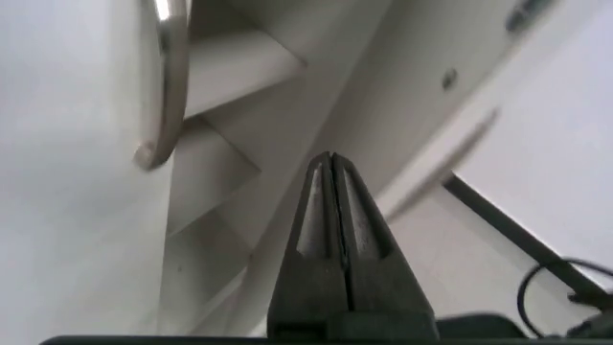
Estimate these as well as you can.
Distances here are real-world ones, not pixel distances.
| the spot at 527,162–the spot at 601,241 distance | 0.4 m. |
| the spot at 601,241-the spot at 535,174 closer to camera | The spot at 601,241. |
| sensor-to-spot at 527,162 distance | 1.3 m. |
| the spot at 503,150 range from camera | 1.3 m. |
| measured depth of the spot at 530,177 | 1.3 m. |
